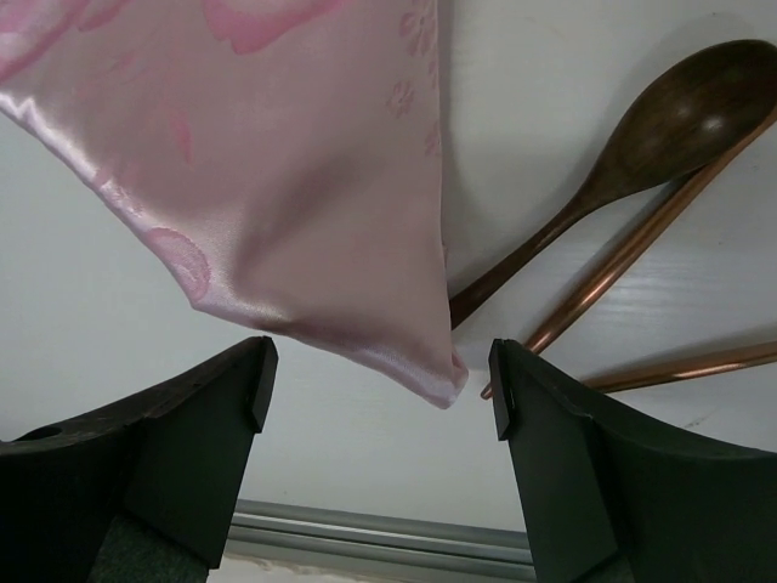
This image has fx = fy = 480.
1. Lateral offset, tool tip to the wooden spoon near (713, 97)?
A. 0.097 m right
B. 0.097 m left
A
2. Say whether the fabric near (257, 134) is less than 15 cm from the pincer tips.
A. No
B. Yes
B
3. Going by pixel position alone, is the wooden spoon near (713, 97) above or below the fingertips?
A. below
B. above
B
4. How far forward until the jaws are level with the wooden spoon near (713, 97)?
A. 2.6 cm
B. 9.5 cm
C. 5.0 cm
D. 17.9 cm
C
